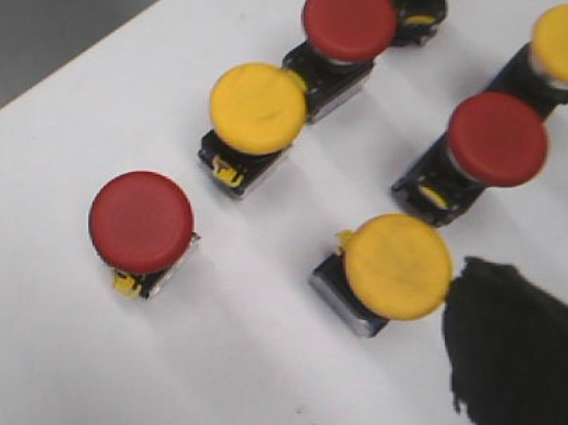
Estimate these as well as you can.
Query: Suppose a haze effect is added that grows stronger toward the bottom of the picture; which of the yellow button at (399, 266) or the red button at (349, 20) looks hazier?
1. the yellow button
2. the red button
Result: 1.
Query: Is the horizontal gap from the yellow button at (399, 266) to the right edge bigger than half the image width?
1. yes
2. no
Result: 2.
